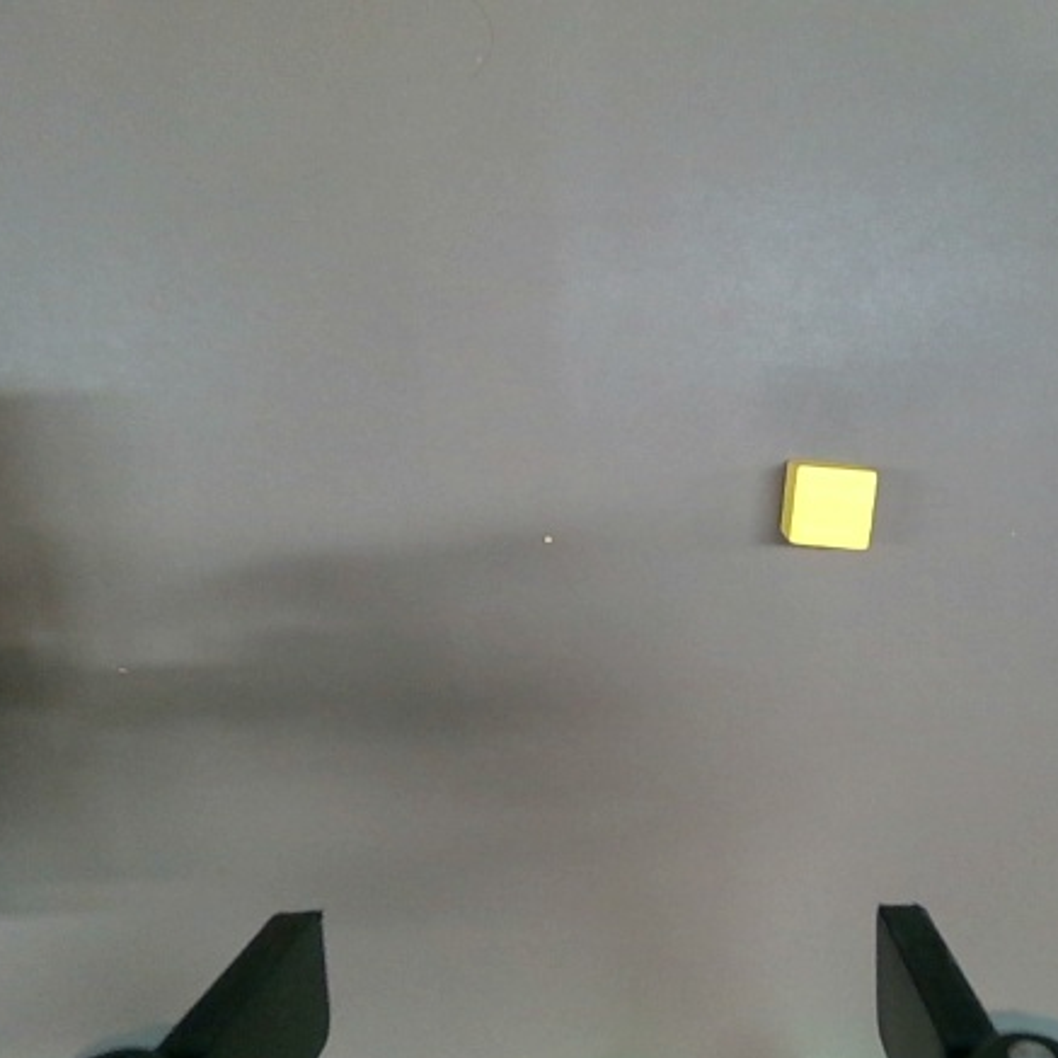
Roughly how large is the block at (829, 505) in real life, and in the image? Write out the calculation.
Physical size ≈ 5.8 cm
Edge pixels: (780, 501), (872, 510)
Size in pixels = √((872 - 780)² + (510 - 501)²) = 92 px
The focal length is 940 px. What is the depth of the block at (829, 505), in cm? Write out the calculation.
Distance from the camera = focal length × physical size / size in pixels = 940 × 5.8 / 92 = 59.3 cm
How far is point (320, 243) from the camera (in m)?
0.593
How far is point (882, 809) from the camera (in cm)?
67.4
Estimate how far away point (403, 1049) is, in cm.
71.9
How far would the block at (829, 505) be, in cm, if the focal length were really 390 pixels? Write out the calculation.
Distance from the camera = focal length × physical size / size in pixels = 390 × 5.8 / 92 = 24.6 cm
